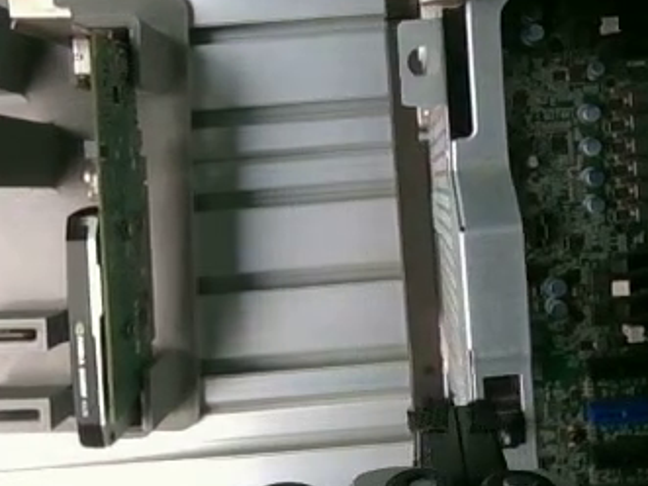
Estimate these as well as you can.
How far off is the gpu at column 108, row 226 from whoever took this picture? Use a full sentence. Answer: The gpu at column 108, row 226 has a depth from the camera of 302 mm.
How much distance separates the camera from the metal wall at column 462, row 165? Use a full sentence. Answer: The photo places the metal wall at column 462, row 165 at a depth of 213 mm.
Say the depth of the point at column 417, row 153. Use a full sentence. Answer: Measured from the camera, the point at column 417, row 153 is 346 mm away.
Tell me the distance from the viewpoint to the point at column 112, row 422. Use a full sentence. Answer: The range from the camera to the point at column 112, row 422 is 309 mm.
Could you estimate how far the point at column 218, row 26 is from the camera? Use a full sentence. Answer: Relative to the camera, the point at column 218, row 26 sits at a depth of 370 mm.
